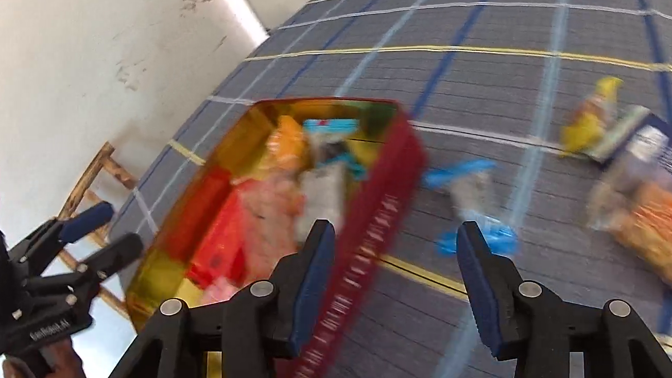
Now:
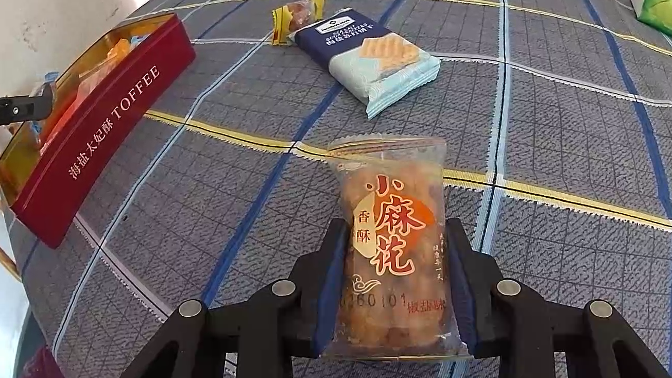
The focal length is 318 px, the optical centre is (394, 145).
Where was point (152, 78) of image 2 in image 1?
[393, 215]
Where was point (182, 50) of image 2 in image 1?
[414, 159]
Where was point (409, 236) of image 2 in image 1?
out of view
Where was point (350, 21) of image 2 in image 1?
[663, 138]
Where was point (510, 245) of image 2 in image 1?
out of view
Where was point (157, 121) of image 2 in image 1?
[415, 282]
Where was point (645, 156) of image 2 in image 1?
out of view
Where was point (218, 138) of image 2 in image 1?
hidden
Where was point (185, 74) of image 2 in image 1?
[427, 195]
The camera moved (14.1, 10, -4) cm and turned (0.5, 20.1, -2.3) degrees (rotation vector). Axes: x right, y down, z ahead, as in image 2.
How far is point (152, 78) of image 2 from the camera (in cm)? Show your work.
In image 1: (393, 215)
Lens distortion: too large to triangulate
Depth ≈ 21.2 cm
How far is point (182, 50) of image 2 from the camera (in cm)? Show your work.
In image 1: (414, 159)
Lens distortion: too large to triangulate
Depth ≈ 24.0 cm
